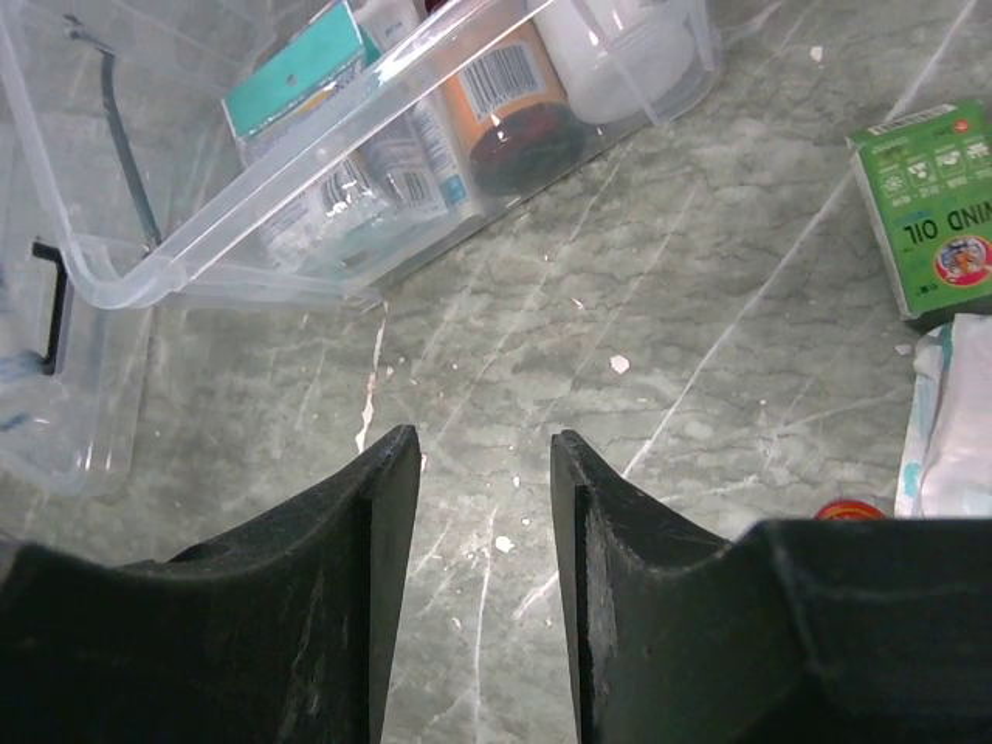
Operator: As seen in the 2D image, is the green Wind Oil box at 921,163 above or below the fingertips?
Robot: Above
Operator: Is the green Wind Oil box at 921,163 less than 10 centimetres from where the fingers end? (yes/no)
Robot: No
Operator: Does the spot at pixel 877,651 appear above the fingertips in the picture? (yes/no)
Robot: No
